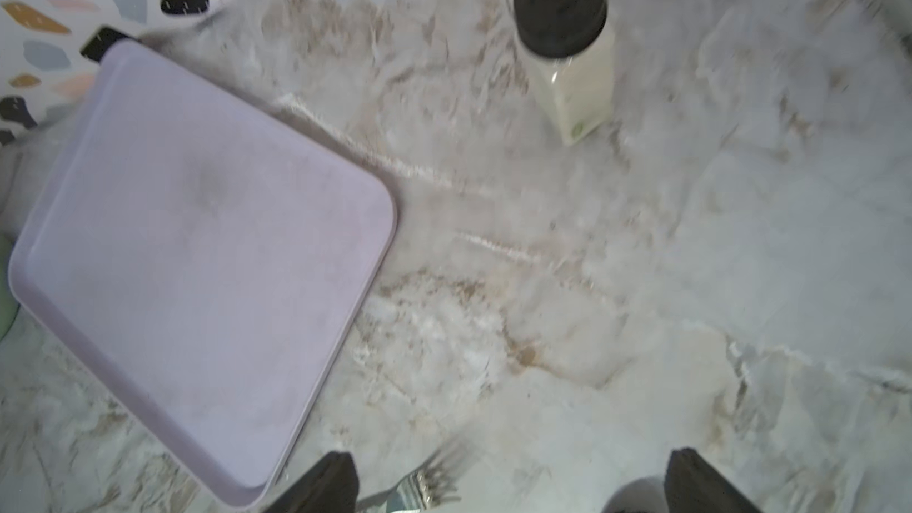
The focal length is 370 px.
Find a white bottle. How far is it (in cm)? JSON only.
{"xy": [567, 57], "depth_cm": 17.9}
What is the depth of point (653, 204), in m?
0.25
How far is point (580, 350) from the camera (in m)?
0.25
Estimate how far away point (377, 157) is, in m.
0.31
